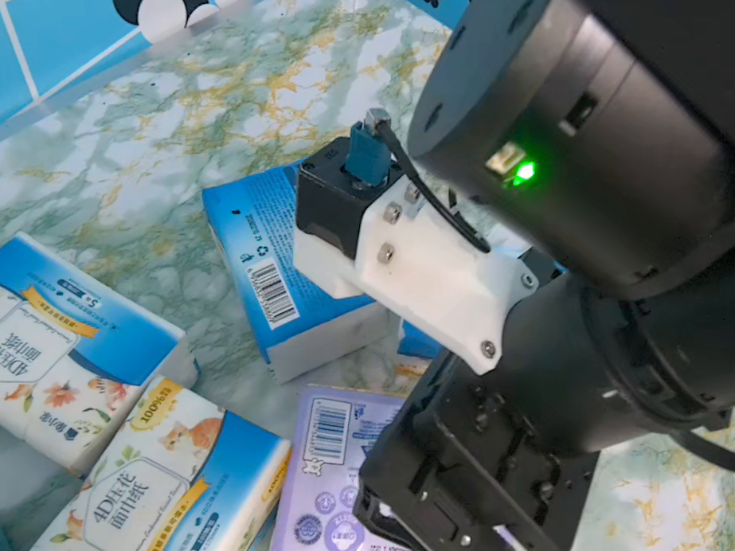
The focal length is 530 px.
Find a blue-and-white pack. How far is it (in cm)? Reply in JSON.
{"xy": [306, 326], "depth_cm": 35.1}
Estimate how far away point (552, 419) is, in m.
0.169
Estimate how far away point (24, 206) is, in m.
0.432
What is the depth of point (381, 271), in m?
0.174
